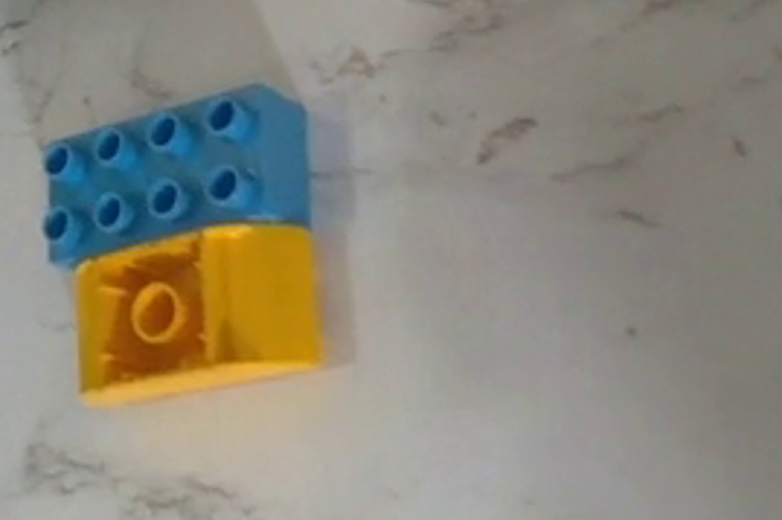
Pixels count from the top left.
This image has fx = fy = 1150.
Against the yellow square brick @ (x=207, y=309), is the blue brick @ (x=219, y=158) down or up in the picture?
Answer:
up
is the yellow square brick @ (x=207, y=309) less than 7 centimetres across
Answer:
Yes.
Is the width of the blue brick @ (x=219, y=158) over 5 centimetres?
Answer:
No.
